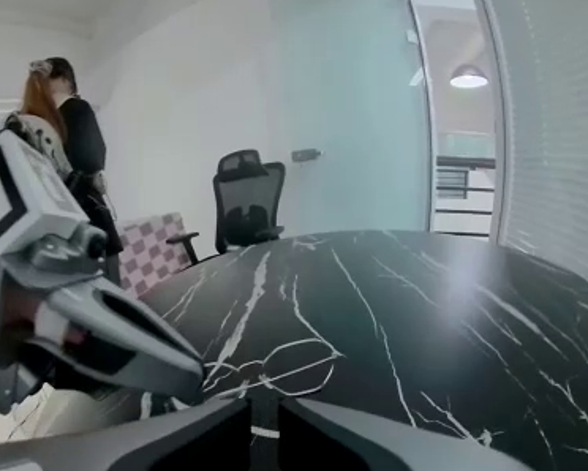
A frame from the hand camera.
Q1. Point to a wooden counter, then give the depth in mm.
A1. wooden counter not visible

Q2. How far is the counter at (476,342) from me, looking through this camera? I need it in mm. Just the number.
A2. 192

